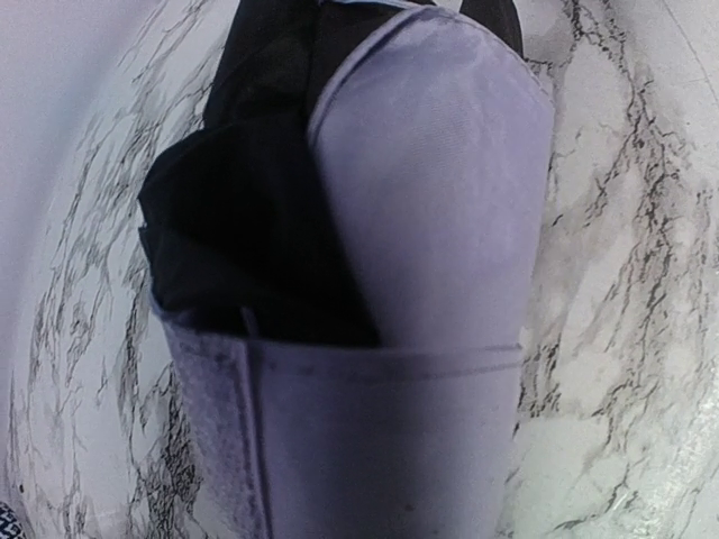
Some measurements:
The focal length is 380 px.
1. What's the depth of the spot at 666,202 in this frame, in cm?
9.7 cm
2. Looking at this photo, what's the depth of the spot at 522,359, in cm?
10.9 cm
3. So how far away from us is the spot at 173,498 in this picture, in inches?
6.2 in
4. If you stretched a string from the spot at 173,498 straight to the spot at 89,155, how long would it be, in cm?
28.8 cm
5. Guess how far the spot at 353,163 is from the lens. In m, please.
0.045 m
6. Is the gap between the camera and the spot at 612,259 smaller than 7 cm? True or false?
false
